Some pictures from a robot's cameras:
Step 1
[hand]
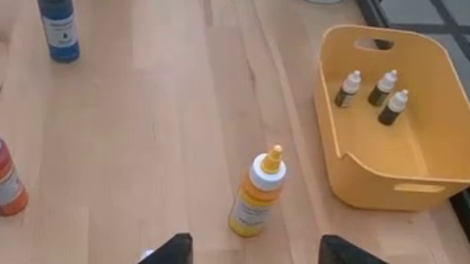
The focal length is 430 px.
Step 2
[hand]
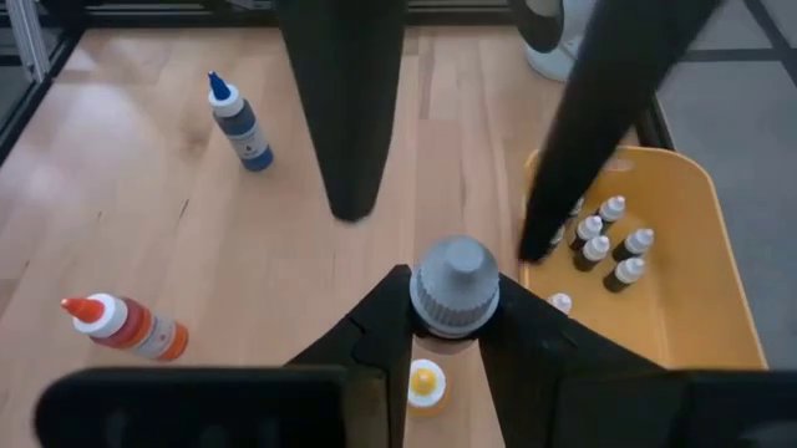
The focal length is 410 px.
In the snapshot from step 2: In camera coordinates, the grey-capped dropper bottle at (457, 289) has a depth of 7.2 centimetres.
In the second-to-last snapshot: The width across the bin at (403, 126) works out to 15.1 centimetres.
